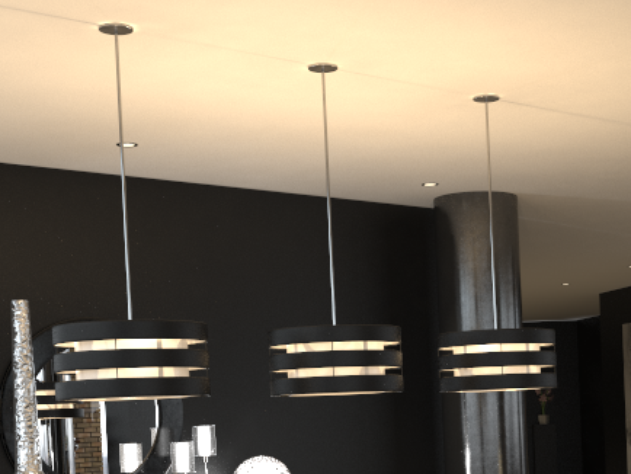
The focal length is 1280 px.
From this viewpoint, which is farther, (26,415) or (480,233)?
(480,233)

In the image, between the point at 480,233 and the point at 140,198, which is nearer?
the point at 140,198

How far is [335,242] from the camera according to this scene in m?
8.35

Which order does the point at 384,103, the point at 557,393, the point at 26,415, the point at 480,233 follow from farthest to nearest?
the point at 557,393
the point at 480,233
the point at 26,415
the point at 384,103

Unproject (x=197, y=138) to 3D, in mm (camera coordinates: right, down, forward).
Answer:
(-575, -470, 6678)

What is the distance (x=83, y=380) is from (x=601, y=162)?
3.92m

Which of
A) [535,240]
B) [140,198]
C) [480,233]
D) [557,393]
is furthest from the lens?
[557,393]

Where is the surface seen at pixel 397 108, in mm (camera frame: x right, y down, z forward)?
(385, -585, 6105)

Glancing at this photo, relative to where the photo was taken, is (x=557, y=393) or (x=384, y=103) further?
(x=557, y=393)

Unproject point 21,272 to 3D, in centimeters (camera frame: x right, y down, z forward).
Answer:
(-154, 21, 712)

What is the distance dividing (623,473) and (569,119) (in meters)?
9.16

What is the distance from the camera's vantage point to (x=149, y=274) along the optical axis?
24.8 ft

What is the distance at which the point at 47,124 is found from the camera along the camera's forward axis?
6333mm

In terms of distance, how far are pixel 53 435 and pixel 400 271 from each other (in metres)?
2.67

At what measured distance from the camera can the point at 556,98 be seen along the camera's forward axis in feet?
19.5

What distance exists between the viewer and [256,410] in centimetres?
783

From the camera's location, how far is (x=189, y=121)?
20.7 feet

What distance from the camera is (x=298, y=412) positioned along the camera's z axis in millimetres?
8005

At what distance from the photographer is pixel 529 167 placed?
24.8ft

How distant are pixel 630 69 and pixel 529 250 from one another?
231 inches

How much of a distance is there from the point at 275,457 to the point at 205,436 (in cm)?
72

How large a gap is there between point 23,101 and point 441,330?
3.40 meters

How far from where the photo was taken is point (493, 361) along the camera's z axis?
549cm
